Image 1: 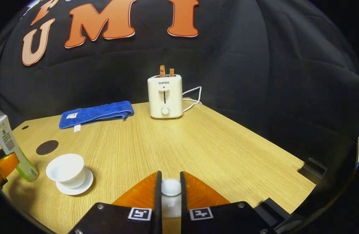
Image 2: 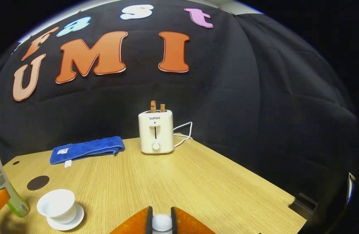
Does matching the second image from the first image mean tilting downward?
No
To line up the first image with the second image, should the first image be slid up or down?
Down
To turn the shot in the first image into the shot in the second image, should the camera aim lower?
No
